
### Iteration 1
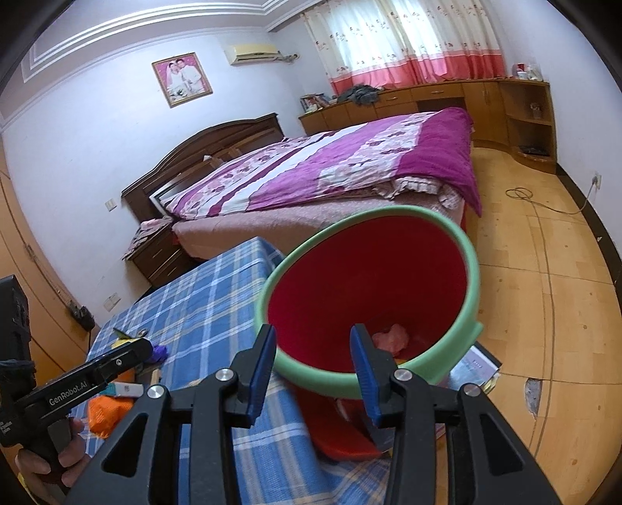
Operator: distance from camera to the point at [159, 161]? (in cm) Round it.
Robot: I'd say 173 centimeters.
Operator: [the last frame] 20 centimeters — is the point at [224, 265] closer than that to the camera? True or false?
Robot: False
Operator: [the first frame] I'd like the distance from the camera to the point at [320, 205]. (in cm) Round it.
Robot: 77 centimeters, roughly.

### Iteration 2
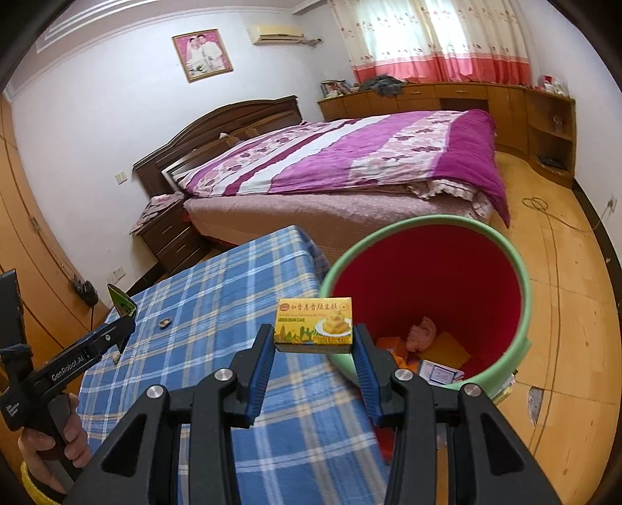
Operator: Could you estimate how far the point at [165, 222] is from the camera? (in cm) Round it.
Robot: About 153 centimeters from the camera.
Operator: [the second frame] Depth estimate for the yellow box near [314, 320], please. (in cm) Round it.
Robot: About 12 centimeters from the camera.
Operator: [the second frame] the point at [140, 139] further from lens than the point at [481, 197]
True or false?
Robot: True
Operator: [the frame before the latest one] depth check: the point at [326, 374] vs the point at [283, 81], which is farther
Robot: The point at [283, 81] is more distant.
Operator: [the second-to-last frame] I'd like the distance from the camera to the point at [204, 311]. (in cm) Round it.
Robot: Close to 35 centimeters.
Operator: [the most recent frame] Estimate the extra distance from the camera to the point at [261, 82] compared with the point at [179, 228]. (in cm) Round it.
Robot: It's 49 centimeters farther away.
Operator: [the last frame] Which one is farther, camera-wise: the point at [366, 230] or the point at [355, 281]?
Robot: Farther: the point at [366, 230]
